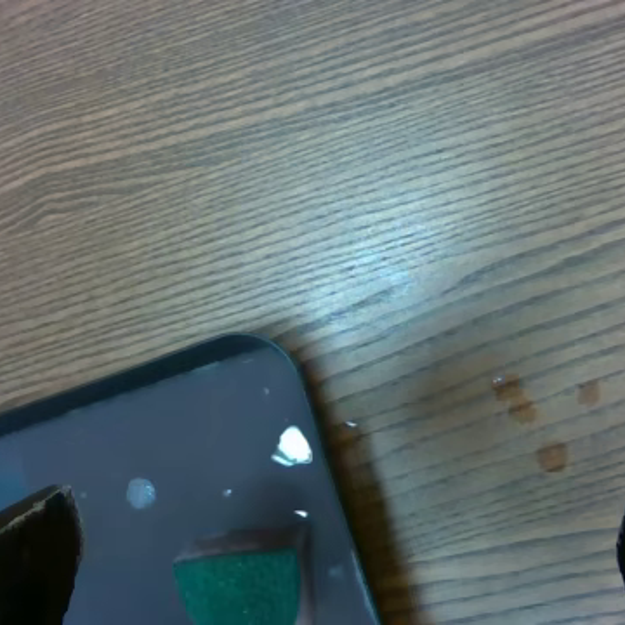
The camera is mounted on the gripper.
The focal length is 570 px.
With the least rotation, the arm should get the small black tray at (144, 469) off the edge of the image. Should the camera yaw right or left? Right.
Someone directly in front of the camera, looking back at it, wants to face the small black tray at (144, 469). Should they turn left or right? Right.
